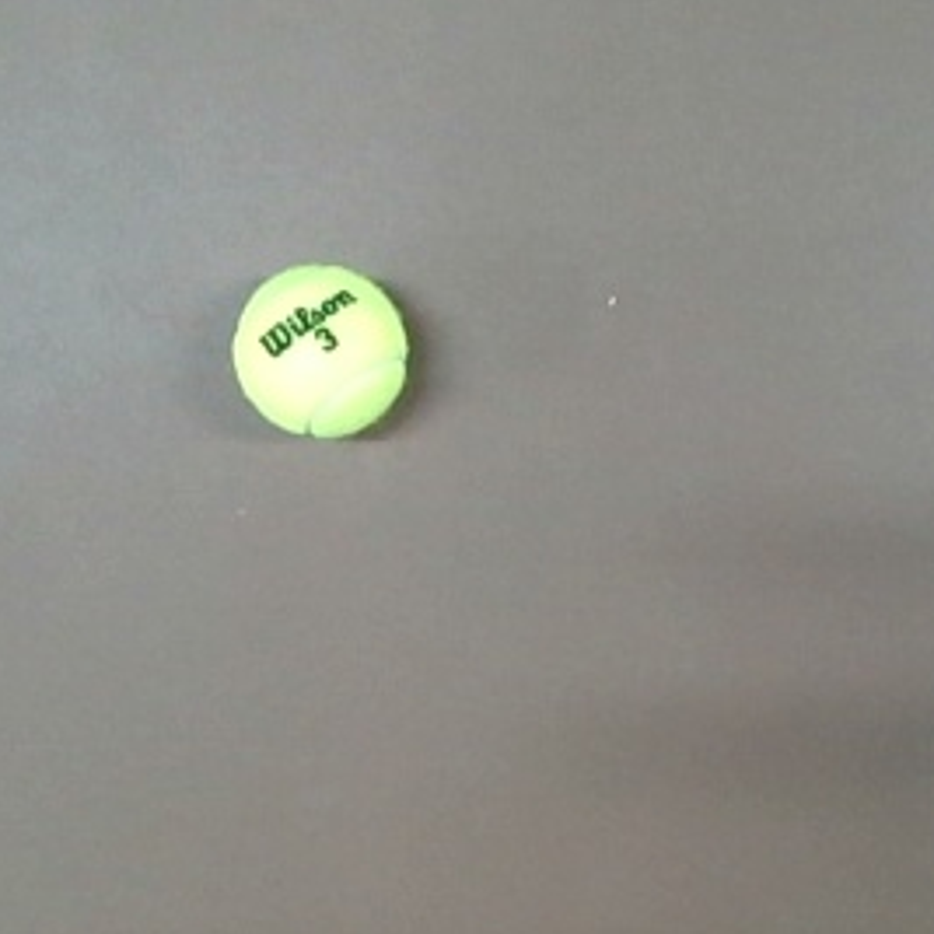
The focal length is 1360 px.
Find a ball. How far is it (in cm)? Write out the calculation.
Pixel: (316, 337)
Endpoints: (259, 289), (383, 413)
Size in pixels = √((383 − 259)² + (413 − 289)²) = 175 px
True size ≈ 6.7 cm
Depth = focal length × true size ÷ size in pixels = 1360 × 6.7 ÷ 175 = 52.1 cm
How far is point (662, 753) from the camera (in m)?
0.616
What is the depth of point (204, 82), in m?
0.562
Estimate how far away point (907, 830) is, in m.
0.626
